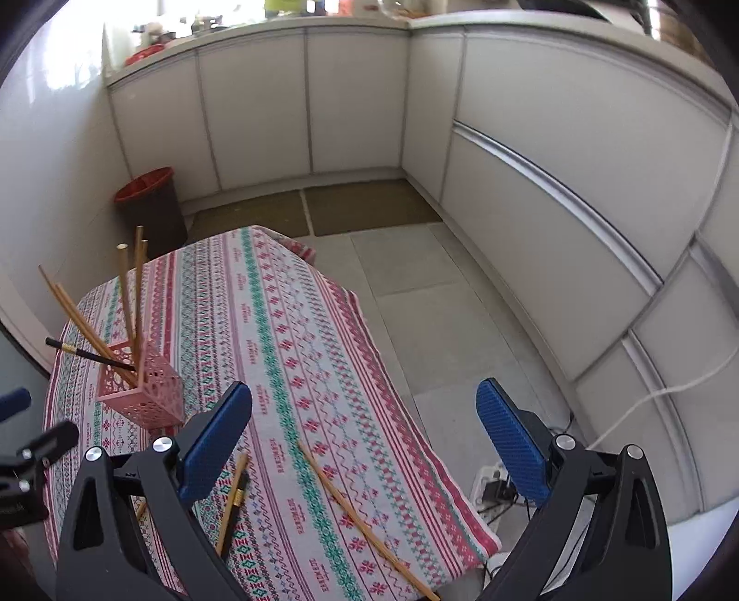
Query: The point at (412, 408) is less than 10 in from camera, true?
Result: no
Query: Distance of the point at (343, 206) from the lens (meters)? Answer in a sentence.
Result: The camera sees the point at (343, 206) at a depth of 1.102 m.
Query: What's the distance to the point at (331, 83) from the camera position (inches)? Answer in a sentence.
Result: From the viewpoint of this photo, the point at (331, 83) is 33.0 in away.
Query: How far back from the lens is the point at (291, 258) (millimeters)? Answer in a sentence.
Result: From where the picture was taken, the point at (291, 258) is about 480 mm away.
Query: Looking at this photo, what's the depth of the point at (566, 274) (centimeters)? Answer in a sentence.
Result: The point at (566, 274) appears at a camera distance of 48.7 cm.
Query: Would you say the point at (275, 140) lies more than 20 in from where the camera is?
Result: yes
